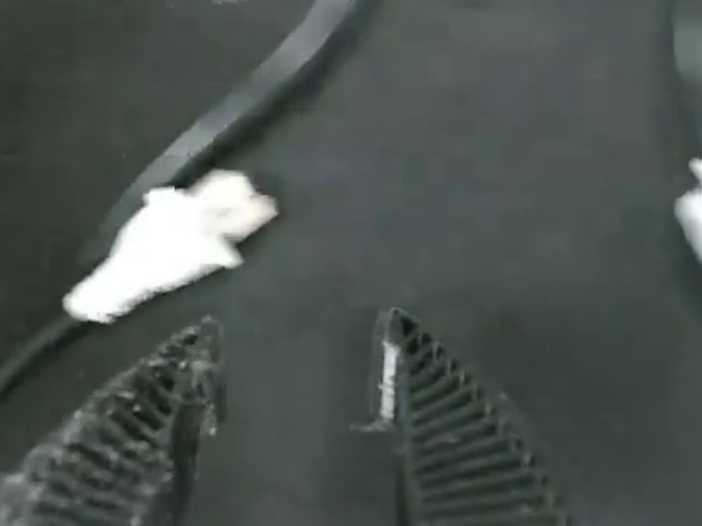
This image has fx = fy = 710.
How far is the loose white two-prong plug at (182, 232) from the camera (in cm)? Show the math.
Physical size ~ 4.9 cm
Edges: (91, 273), (268, 195)
Apparent size = sqrt((268 - 91)**2 + (273 - 195)**2) = 193 px
Distance = focal length * physical size / apparent size = 710 * 4.9 / 193 = 18.0 cm
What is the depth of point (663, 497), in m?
0.194
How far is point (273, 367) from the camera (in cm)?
18.6
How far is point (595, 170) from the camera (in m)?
0.185
